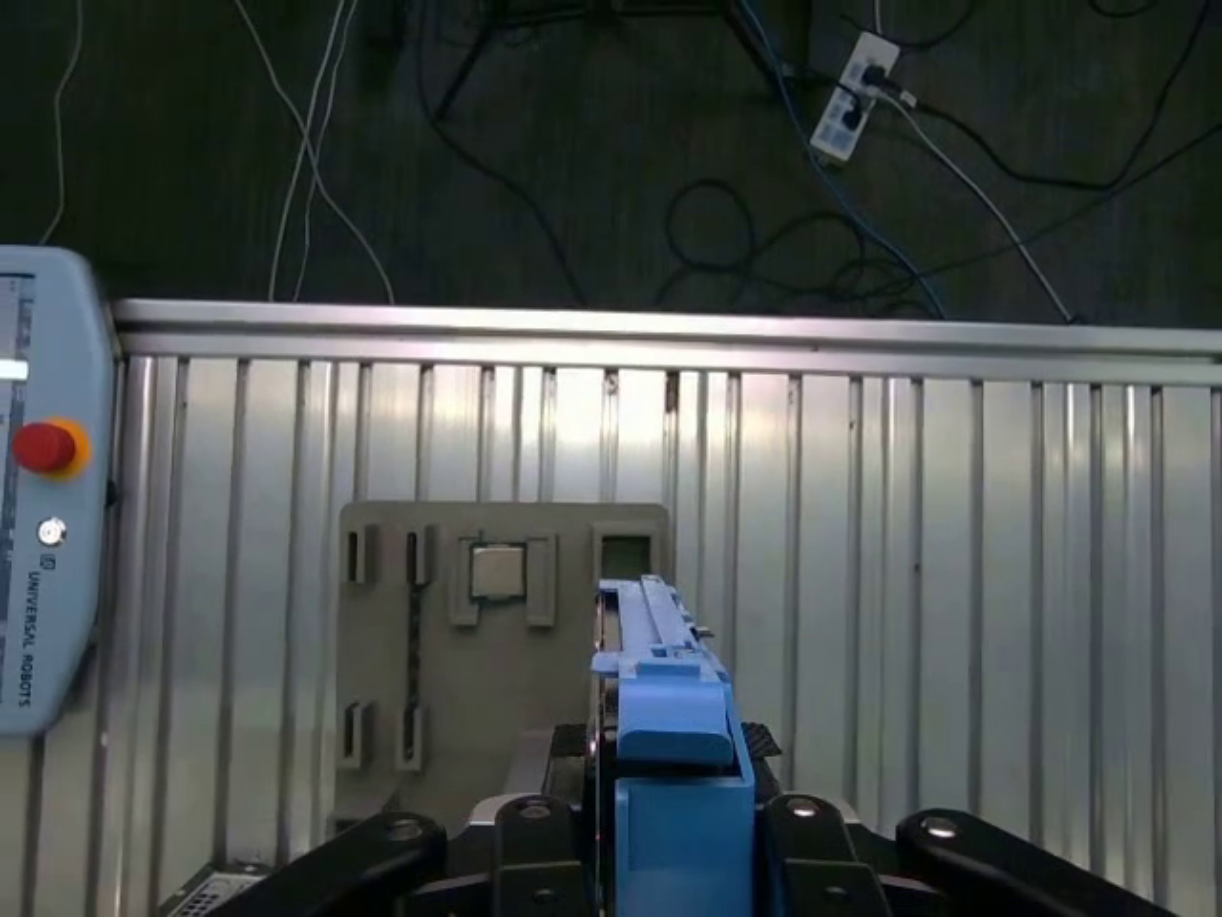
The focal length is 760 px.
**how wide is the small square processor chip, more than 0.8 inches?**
yes

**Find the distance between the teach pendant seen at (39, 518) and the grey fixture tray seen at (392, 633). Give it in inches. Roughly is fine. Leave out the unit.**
9

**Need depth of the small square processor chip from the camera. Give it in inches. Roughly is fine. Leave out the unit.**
18

